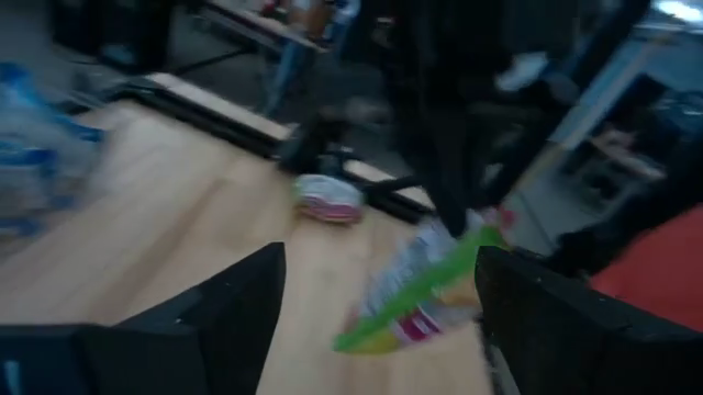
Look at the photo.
The camera sees the lifted packet at (x=423, y=291) at a depth of 20.6 centimeters.
Behind the surface at (x=314, y=188), at a greater camera distance, sits the surface at (x=176, y=37), by 293.9 centimeters.
Measured from the camera, the farther of the surface at (x=23, y=224) and the surface at (x=457, y=288) is the surface at (x=23, y=224).
The distance between the lens and the surface at (x=202, y=75) is 318.4 centimeters.
By my estimate, the surface at (x=642, y=111) is 410.0 centimeters from the camera.
